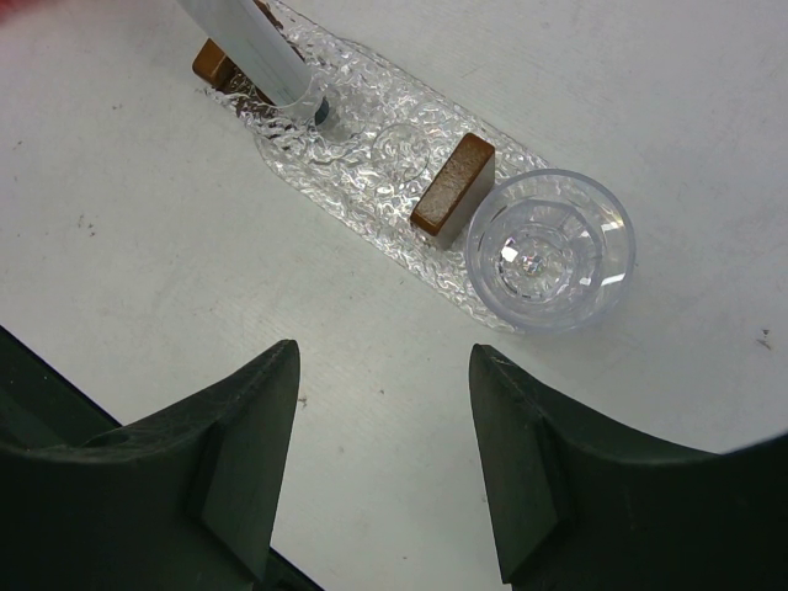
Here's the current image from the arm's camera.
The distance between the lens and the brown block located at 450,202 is 26.6 cm.
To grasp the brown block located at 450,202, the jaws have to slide right.
